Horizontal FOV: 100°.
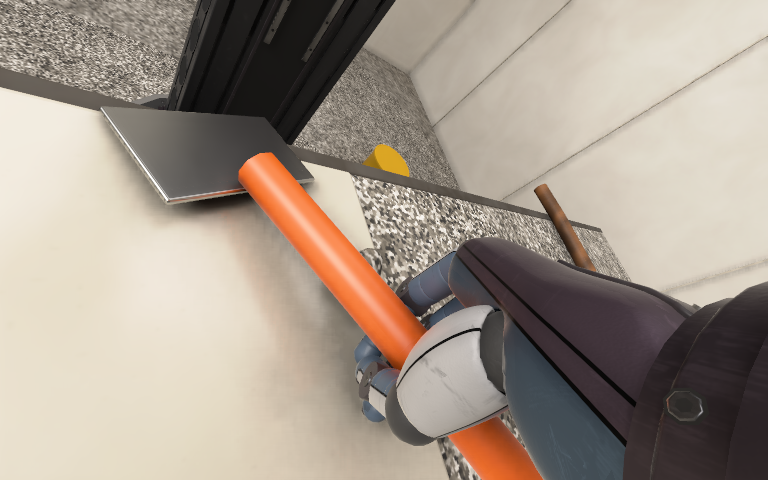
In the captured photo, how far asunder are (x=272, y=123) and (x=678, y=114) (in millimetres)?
1797

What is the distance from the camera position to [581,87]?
178.2 centimetres

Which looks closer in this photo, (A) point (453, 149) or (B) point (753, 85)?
(B) point (753, 85)

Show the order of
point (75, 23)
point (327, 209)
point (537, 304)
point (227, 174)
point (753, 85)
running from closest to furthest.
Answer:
point (537, 304) < point (227, 174) < point (327, 209) < point (75, 23) < point (753, 85)

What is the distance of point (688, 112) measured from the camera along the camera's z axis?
1.469m

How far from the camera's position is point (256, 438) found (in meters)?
0.111

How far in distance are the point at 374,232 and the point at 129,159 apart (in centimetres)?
14.0

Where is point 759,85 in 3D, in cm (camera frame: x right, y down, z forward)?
(152.6, -62.8, 132.0)

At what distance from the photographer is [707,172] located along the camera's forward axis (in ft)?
4.649

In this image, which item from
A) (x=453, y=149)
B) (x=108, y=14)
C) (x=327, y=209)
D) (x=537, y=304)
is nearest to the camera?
(x=537, y=304)

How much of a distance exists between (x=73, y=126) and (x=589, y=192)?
203.0cm

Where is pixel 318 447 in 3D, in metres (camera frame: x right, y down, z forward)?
(-0.025, 0.079, 0.123)

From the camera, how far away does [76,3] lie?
103.3cm

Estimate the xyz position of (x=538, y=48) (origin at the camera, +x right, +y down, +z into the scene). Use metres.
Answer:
(0.931, -1.154, 1.956)

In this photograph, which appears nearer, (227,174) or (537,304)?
(537,304)

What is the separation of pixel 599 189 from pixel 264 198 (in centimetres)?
197.7

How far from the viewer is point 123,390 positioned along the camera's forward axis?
95 mm

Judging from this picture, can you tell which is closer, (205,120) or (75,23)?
(205,120)

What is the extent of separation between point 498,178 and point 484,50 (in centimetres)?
90.2

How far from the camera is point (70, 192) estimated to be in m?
0.108

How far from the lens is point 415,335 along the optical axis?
0.122 meters

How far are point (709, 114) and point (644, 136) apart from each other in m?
0.228

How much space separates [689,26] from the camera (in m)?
1.478
